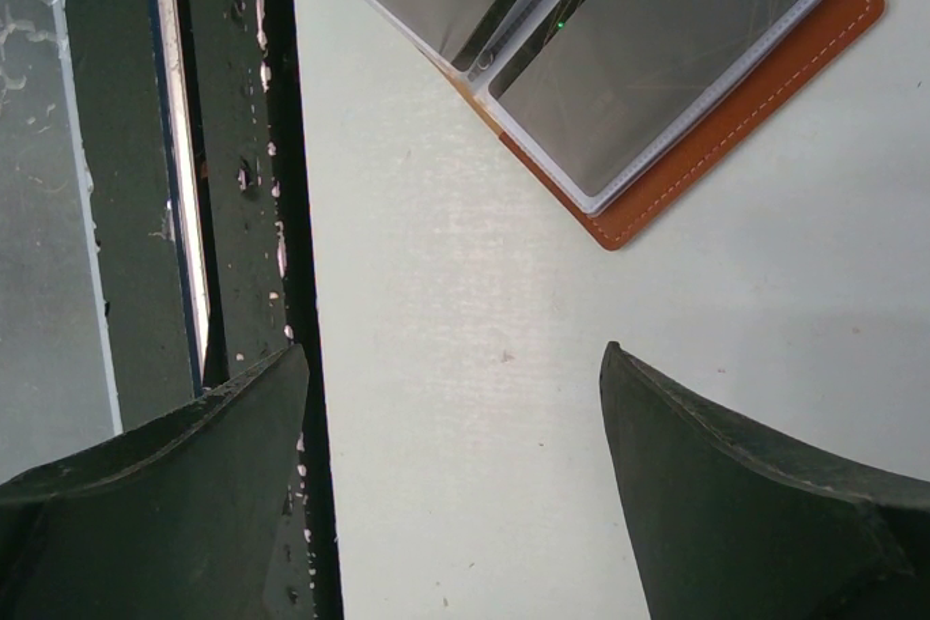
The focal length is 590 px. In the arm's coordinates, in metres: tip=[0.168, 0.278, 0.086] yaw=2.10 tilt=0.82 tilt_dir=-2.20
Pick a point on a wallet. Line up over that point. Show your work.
Wallet: at (850, 8)
Where the gripper would land: (533, 310)
Gap right in the picture ≈ 0.092 m
Gap up in the picture ≈ 0.094 m
Picture right, in the arm's axes = (cos(yaw), sin(yaw)) = (cos(2.10), sin(2.10)) = (-0.505, 0.863)
Picture up, in the arm's axes = (-sin(yaw), cos(yaw)) = (-0.863, -0.505)
Move = gap right × picture right + gap up × picture up = 0.092 × (-0.505, 0.863) + 0.094 × (-0.863, -0.505) = (-0.128, 0.032) m
New position = tip + move = (0.168, 0.278) + (-0.128, 0.032) = (0.040, 0.310) m
Distance to move = √((-0.128)² + 0.032²) = 0.132 m
Lined up before moving (within 0.02 m)? 0.132 ≥ 0.02, so no
